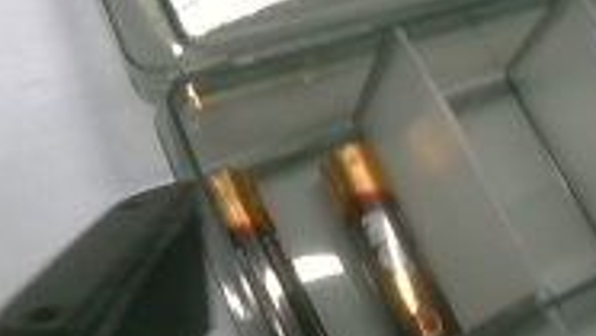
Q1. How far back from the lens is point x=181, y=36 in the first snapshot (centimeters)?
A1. 18.4 centimetres

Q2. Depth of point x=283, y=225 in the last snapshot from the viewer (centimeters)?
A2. 16.5 centimetres

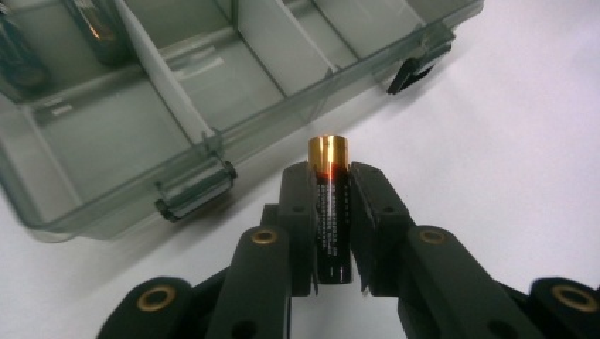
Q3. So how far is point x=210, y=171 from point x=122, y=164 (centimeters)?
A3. 5.0 centimetres

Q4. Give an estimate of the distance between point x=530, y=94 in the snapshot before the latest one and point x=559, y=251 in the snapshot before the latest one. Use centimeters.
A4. 4.3 centimetres

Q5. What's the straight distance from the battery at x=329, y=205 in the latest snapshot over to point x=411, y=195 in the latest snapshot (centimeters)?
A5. 6.8 centimetres

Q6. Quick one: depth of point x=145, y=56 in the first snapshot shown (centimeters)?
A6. 18.0 centimetres

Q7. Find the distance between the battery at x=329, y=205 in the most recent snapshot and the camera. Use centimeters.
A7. 9.4 centimetres

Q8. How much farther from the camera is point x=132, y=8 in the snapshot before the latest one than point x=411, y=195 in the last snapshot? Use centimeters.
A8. 4.0 centimetres

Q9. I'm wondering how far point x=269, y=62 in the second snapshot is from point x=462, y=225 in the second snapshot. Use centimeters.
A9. 12.0 centimetres

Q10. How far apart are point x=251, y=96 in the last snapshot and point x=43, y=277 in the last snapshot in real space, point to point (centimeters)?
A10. 10.4 centimetres

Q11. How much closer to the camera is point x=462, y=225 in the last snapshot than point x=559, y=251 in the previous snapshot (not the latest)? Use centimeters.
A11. 2.4 centimetres

